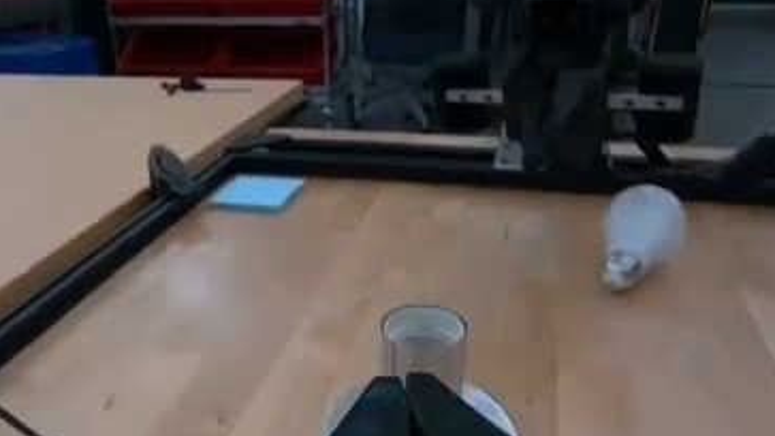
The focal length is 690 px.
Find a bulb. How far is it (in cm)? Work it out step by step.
Position in the image: (643, 227)
Opposite edges: (606, 237), (681, 240)
Size in the image = √((681 − 606)² + (240 − 237)²) = 75 px
Actual size ≈ 5.4 cm
Depth = focal length × actual size ÷ size in the image = 690 × 5.4 ÷ 75 = 49.7 cm
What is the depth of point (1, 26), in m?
3.390
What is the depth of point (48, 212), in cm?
61.9
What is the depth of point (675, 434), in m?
0.349
